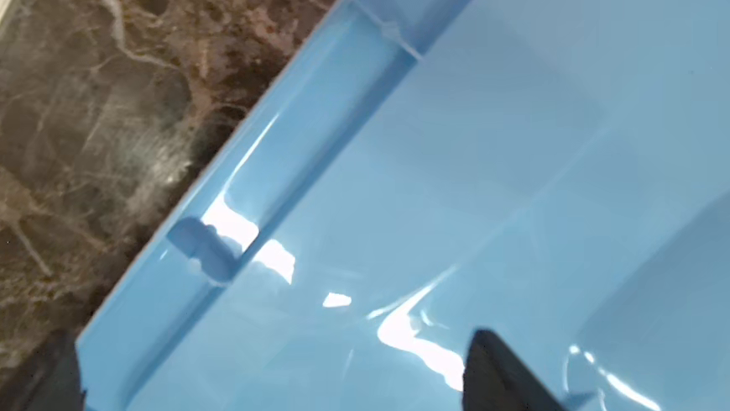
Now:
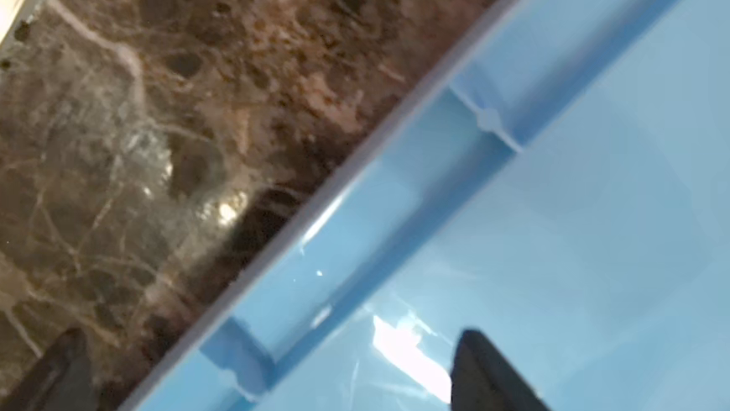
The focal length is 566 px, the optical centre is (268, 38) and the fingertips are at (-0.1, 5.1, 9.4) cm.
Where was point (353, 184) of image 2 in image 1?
[290, 99]
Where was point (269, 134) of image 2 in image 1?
[224, 59]
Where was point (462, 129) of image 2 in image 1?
[375, 43]
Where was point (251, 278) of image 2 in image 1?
[212, 186]
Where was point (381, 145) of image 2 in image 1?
[311, 61]
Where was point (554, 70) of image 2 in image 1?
out of view
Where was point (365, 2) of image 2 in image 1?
out of view
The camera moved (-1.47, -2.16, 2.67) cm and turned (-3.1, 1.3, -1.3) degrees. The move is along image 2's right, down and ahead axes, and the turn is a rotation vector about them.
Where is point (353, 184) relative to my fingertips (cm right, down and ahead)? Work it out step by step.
In image 1: (290, 99)
Lens distortion: small
Corrected for the turn = (290, 99) rotated by (3.1, -1.3, 1.3) degrees = (276, 68)
Parallax in y = 68 - 184 = -116 px
Pixels from centre = 68 - 38 = 30 px
Depth = (focal length · move down - pixels from centre · move ahead) / parallax = (566 · (-2.16) - 30 · 2.67) / (-116) = (-1222.56 - 80.1) / (-116) = -1302.66 / (-116) = 11.2 cm
Right of the camera ≈ 1.7 cm
Down from the camera ≈ 2.7 cm
From the fingertips = (right, down, depth) - fingertips = (1.7, 2.7, 11.2) - (-0.1, 5.1, 9.4) = (1.8, -2.4, 1.8) cm
Would closing now pinch that exact spot? no
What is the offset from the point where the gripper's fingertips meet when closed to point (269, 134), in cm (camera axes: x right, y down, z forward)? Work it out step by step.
In image 1: (224, 59)
Lens distortion: small
Corrected for the turn = (224, 59) rotated by (3.1, -1.3, 1.3) degrees = (211, 27)
Parallax in y = 27 - 134 = -107 px
Pixels from centre = 27 - 38 = -11 px
Depth = (focal length · move down - pixels from centre · move ahead) / parallax = (566 · (-2.16) - (-11) · 2.67) / (-107) = (-1222.56 - (-29.37)) / (-107) = -1193.19 / (-107) = 11.2 cm
Right of the camera ≈ 0.0 cm
Down from the camera ≈ 1.7 cm
From the fingertips = (right, down, depth) - fingertips = (0.0, 1.7, 11.2) - (-0.1, 5.1, 9.4) = (0.1, -3.4, 1.8) cm
Would closing now pinch that exact spot? no
